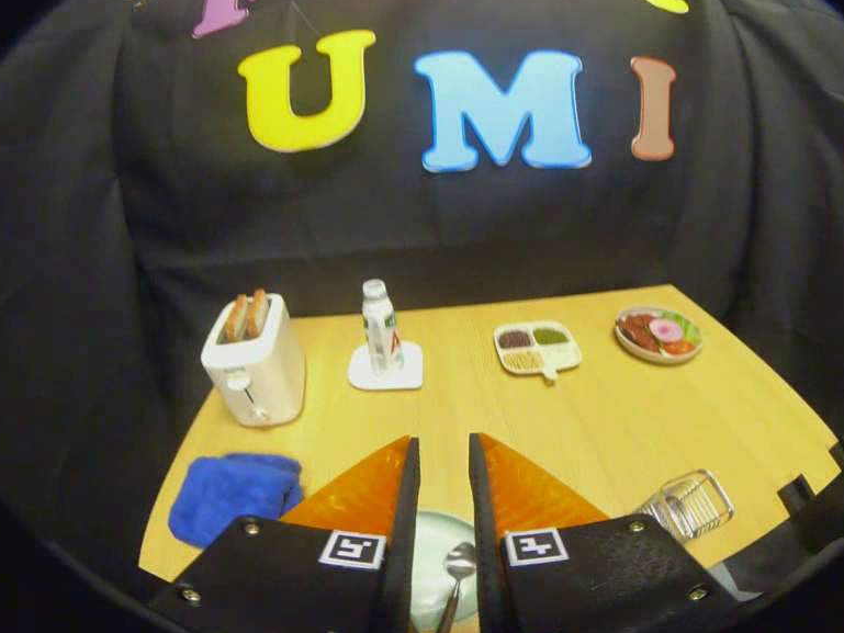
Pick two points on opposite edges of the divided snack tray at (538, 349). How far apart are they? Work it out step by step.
Actual span ≈ 16.3 cm
Edges: (496, 351), (580, 351)
Span in the image = 580 − 496 = 84 px
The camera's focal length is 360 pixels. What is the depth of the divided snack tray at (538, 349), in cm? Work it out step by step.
Distance from the camera = focal length × actual span / span in the image = 360 × 16.3 / 84 = 69.9 cm
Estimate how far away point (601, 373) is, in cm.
59.9
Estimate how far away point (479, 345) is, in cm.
70.8
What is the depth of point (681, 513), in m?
0.29
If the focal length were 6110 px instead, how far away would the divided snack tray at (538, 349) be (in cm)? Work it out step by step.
Distance from the camera = focal length × actual span / span in the image = 6110 × 16.3 / 84 = 1185.6 cm
